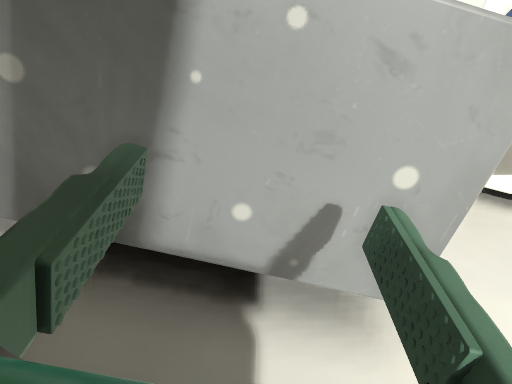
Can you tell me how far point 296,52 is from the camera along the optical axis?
0.501ft

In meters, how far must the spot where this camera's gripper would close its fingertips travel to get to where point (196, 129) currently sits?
0.051

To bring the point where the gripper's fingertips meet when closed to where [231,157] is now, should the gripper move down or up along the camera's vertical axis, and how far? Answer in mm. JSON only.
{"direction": "up", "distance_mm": 20}

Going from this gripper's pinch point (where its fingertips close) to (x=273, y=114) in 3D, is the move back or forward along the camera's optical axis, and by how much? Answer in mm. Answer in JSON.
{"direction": "forward", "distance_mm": 20}

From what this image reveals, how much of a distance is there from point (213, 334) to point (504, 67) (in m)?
0.196

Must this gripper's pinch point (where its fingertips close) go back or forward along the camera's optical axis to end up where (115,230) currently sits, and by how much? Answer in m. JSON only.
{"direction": "back", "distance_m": 0.029}

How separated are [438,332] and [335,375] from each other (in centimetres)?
12.6

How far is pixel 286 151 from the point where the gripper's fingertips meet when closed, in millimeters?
38

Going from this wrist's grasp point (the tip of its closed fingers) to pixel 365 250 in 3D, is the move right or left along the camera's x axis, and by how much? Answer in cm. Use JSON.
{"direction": "right", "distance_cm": 4.4}

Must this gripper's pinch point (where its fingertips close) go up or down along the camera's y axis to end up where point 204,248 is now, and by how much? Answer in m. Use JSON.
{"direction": "down", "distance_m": 0.030}

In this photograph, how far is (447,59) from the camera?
6.01 inches

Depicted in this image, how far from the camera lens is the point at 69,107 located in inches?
6.55

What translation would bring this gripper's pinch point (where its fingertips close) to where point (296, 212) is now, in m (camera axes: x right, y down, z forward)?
(0.019, 0.008, 0.044)

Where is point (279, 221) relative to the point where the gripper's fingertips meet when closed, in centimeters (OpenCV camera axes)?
(1.0, 1.3, 4.7)

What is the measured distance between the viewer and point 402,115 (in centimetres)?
16.5

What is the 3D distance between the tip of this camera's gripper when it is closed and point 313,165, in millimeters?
44

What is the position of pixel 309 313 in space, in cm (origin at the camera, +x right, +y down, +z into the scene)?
(3.6, 8.1, 23.8)

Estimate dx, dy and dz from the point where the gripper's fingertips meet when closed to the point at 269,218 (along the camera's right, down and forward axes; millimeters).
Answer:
(5, 12, 47)

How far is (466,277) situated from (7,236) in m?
0.360

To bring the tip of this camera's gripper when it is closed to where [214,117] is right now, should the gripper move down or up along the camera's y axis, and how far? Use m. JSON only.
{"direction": "up", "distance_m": 0.038}
